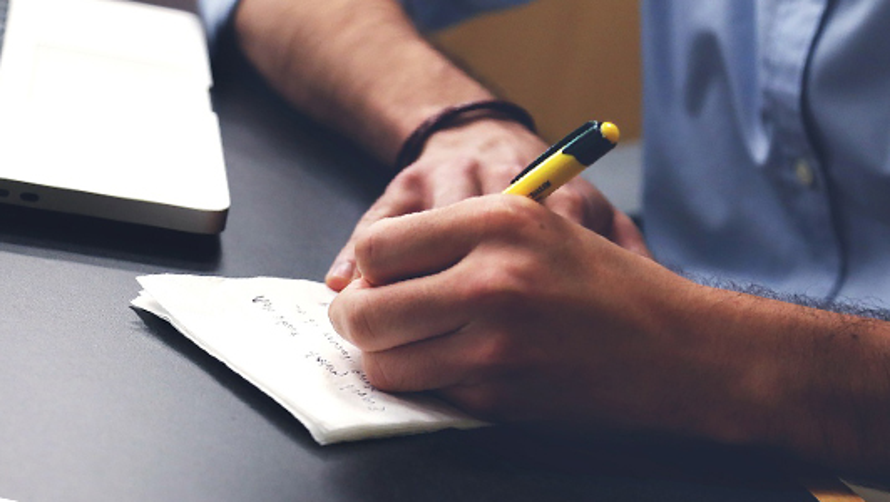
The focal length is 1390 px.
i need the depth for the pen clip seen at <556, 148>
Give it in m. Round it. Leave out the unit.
0.49
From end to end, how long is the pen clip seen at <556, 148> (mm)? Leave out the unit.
36
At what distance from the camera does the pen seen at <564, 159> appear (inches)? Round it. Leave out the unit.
19
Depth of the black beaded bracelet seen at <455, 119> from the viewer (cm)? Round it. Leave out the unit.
70
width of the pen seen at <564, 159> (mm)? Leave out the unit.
13
